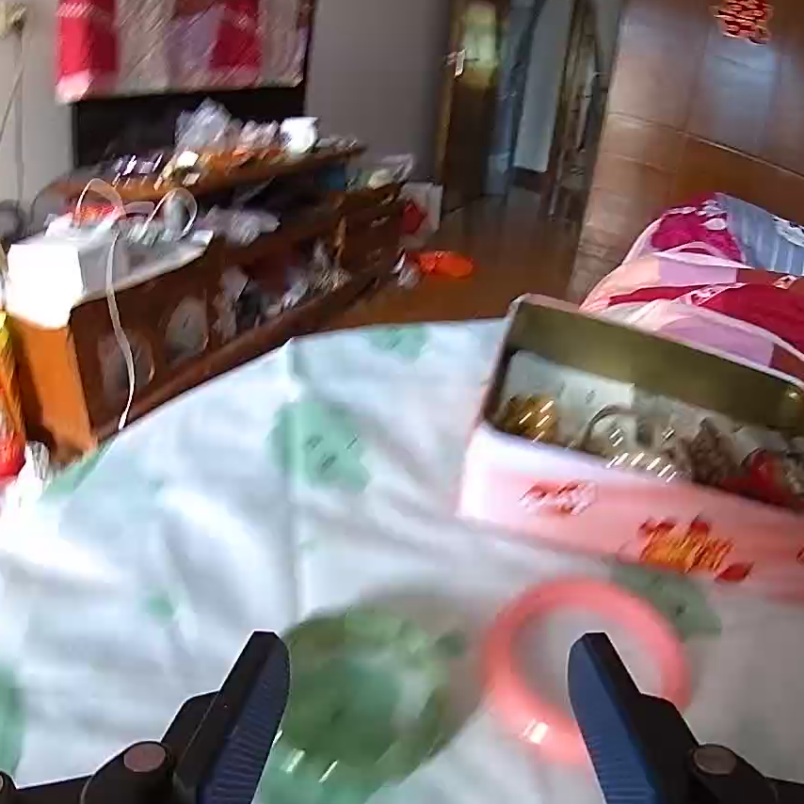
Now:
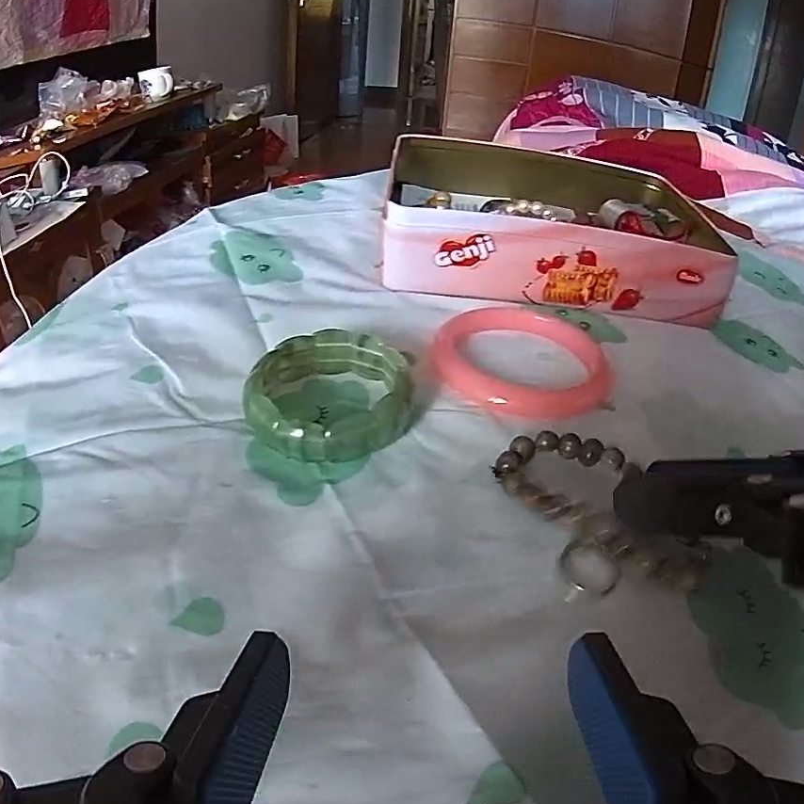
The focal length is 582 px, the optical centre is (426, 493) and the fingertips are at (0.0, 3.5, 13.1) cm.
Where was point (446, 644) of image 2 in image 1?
out of view
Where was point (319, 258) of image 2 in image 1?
[393, 456]
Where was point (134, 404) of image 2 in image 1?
[135, 648]
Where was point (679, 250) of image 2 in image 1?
out of view
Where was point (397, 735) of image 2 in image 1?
out of view
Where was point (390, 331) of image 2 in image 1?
[446, 598]
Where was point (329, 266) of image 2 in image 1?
[403, 471]
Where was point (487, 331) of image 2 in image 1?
[558, 615]
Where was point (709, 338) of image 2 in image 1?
out of view
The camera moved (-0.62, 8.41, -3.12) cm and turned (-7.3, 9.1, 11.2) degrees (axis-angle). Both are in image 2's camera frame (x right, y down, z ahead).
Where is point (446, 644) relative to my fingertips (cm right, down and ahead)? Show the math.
In image 1: out of view, so can't triangulate
Depth ≈ 14.5 cm
Right of the camera = (x - centre x) × depth / focal length = (446 - 426) × 14.5 / 582 = 0.5 cm
Down from the camera = (y - centre y) × depth / focal length = (644 - 493) × 14.5 / 582 = 3.8 cm
Offset = (right, down, depth) - fingertips = (0.5, 3.8, 14.5) - (0.0, 3.5, 13.1) = (0.5, 0.3, 1.4) cm
Between the fingers? maybe
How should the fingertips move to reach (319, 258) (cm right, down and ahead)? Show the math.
In image 1: (393, 456)
Lens distortion: too large to triangulate
Depth ≈ 29.6 cm
Right of the camera ≈ -5.8 cm
Down from the camera ≈ -12.9 cm
Offset = (right, down, depth) - fingertips = (-5.8, -12.9, 29.6) - (0.0, 3.5, 13.1) = (-5.8, -16.4, 16.5) cm
Between the fingers? no
